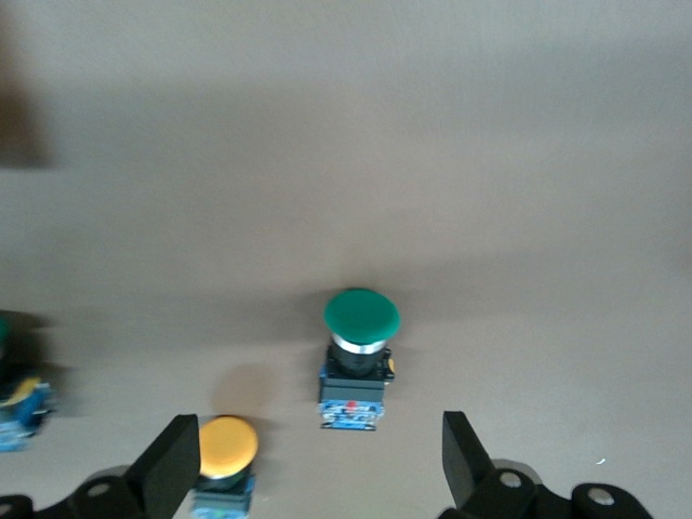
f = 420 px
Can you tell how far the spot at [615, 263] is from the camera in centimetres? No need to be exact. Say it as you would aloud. Twenty-two centimetres
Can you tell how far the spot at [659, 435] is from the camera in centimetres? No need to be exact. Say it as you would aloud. Twenty-nine centimetres
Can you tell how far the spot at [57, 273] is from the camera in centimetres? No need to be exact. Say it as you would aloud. Twenty-one centimetres
